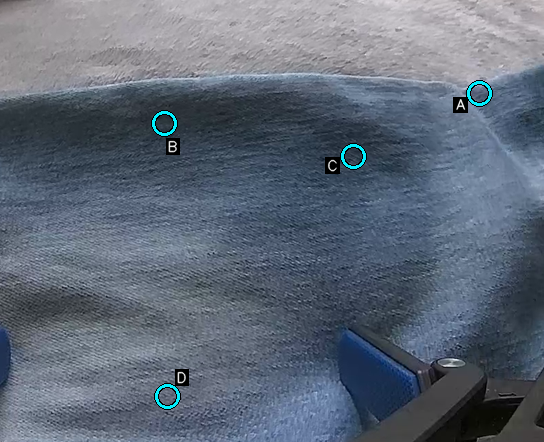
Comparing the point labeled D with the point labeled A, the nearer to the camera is the point labeled D.
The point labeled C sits 18.3 cm from the camera.
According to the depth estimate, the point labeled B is 17.8 cm from the camera.
